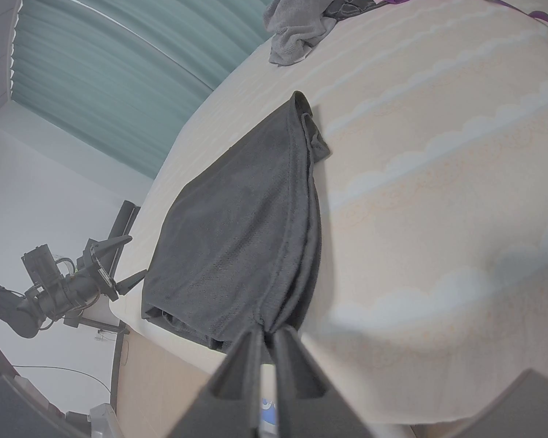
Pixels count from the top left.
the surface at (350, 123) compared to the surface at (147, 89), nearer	The surface at (350, 123)
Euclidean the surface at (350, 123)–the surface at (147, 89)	204.1 cm
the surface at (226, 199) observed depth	18.7 cm
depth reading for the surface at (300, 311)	10.0 cm
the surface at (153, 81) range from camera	127.7 cm
